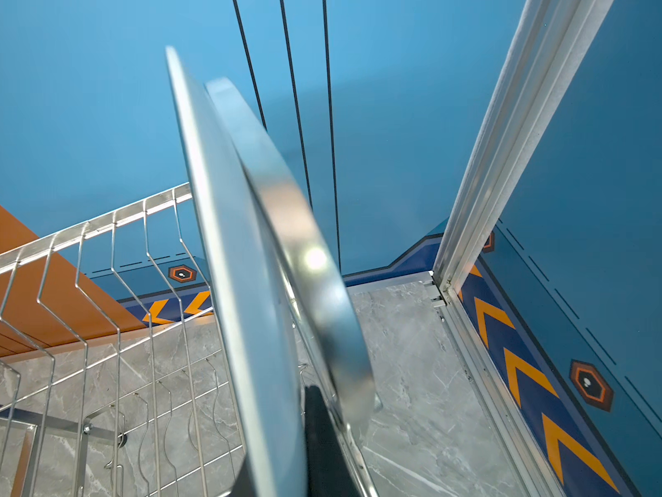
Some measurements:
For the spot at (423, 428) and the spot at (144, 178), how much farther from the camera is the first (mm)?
99 mm behind.

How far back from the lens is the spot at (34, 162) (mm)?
It's roughly 257 mm from the lens.

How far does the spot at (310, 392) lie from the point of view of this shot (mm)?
Depth: 89 mm.

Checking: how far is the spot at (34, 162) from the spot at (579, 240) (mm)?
Just about 566 mm.

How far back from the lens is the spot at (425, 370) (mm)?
Around 443 mm.

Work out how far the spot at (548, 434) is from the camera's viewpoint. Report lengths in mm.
Somewhere near 407 mm.

